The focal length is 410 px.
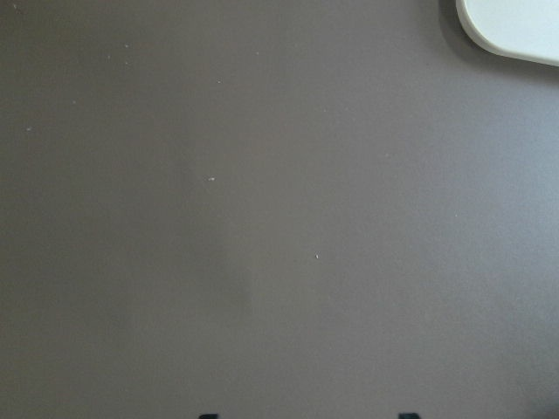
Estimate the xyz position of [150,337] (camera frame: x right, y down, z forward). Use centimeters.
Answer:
(-6.7, 6.5, 21.0)

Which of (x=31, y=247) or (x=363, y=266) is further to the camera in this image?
(x=363, y=266)

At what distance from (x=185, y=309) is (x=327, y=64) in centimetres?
16.7

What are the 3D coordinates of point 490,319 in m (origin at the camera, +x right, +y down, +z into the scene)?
(0.133, 0.069, 0.257)

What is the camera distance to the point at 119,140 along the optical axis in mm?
216

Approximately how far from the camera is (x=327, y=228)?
0.238 metres

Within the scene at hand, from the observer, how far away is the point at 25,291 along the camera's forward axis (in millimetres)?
199

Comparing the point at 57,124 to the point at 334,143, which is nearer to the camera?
the point at 57,124

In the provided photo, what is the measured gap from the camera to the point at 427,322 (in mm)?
247

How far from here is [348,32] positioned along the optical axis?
25.5cm

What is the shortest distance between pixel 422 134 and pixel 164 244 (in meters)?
0.172

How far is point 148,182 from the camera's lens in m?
0.217

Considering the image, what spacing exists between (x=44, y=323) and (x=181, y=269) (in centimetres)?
7.0

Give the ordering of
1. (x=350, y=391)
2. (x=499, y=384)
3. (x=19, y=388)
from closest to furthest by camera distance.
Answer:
1. (x=19, y=388)
2. (x=350, y=391)
3. (x=499, y=384)

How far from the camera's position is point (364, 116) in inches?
9.90

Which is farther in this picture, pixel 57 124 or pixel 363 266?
pixel 363 266

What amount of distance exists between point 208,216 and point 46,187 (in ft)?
0.270

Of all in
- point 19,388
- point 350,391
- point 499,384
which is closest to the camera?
point 19,388

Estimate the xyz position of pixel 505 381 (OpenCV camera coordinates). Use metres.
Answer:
(0.142, 0.107, 0.255)

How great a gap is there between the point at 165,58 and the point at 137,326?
146 millimetres

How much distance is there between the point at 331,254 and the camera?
237 mm

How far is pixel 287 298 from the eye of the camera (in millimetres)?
228

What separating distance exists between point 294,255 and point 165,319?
7.8 centimetres
